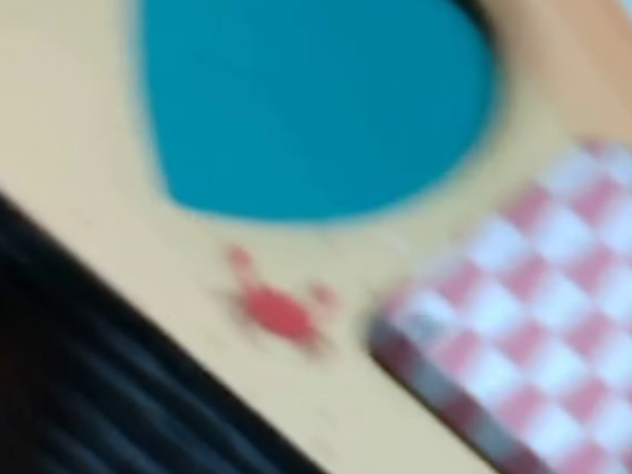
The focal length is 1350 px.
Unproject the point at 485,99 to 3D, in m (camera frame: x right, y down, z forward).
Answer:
(0.015, -0.012, 0.117)

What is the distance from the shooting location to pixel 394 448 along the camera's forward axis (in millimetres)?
131

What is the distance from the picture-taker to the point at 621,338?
0.420 ft

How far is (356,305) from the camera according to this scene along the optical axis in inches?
5.03

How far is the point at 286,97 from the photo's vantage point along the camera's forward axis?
11.9 centimetres

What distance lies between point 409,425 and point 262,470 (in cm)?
1.9

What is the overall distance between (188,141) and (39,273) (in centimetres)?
2.7

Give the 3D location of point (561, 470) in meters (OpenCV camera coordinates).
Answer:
(0.024, 0.023, 0.132)

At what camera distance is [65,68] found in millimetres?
126

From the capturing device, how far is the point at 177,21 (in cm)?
11.9

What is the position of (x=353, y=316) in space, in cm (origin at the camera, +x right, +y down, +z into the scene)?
(0.4, 0.7, 12.8)

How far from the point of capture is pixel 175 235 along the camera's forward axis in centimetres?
12.8

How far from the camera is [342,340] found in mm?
129

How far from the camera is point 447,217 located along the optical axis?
125mm

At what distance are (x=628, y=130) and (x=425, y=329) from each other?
2.7 centimetres
